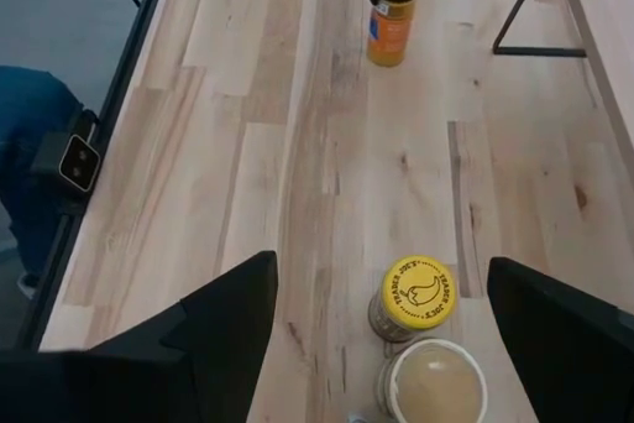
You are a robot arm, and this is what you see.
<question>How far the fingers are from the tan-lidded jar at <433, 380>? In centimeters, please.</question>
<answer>16.2 cm</answer>
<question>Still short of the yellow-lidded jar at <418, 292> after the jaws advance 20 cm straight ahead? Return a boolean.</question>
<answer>false</answer>
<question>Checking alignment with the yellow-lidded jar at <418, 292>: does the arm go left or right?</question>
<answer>right</answer>
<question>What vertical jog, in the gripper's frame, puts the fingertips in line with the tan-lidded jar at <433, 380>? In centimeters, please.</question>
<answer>12.7 cm down</answer>
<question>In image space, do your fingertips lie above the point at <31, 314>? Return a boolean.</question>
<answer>true</answer>
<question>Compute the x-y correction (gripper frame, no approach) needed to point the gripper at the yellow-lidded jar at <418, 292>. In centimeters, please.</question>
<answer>3.4 cm to the right, 8.9 cm down</answer>
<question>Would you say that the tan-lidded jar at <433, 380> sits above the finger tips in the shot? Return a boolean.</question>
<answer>false</answer>
